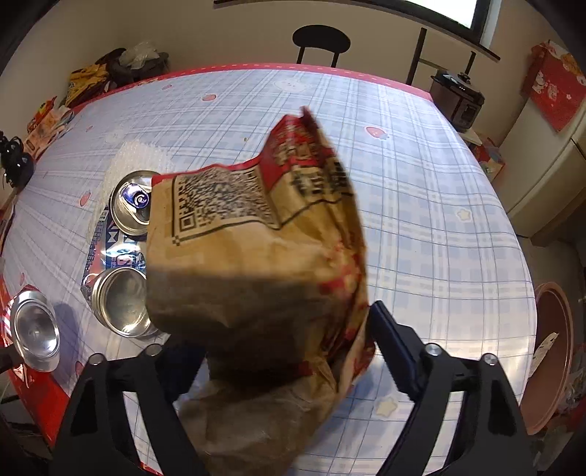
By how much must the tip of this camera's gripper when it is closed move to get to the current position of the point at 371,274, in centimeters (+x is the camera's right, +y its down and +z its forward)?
(5.9, -1.3, 3.4)

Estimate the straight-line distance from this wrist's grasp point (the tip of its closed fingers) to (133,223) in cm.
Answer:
12.6

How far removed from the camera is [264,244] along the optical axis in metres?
0.066

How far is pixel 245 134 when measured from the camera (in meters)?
0.240

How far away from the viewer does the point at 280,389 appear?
86 millimetres

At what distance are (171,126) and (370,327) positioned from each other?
34.0 cm

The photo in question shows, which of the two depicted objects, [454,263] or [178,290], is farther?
[454,263]

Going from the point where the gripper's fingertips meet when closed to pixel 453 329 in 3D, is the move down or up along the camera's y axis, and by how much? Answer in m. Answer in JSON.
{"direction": "down", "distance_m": 0.031}

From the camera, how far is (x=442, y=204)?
0.628ft

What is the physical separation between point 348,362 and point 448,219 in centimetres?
17.5

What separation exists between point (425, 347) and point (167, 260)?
0.097 metres

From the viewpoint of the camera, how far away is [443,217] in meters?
0.184

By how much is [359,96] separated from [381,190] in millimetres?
205

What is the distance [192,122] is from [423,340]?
0.361 metres

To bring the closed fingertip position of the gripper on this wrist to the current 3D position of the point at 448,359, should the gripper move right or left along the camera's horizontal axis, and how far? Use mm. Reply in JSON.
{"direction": "right", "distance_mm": 57}

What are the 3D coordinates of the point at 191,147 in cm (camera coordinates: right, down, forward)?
(-12.0, -11.5, 23.4)

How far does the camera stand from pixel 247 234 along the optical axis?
0.223 ft

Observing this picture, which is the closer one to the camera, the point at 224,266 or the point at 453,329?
the point at 224,266

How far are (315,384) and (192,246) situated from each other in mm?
79

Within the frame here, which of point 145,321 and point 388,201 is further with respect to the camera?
point 388,201

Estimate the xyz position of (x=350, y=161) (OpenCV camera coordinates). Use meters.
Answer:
(0.061, -0.085, 0.217)

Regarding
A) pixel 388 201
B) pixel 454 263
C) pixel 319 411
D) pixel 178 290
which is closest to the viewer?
pixel 178 290

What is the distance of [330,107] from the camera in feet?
0.878

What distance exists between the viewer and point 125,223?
130 millimetres

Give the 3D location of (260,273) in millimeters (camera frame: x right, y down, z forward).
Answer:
(-9, 8, 62)

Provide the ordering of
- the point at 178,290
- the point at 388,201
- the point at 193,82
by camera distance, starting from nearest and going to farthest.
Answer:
the point at 178,290 → the point at 388,201 → the point at 193,82

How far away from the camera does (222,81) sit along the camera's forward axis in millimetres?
327
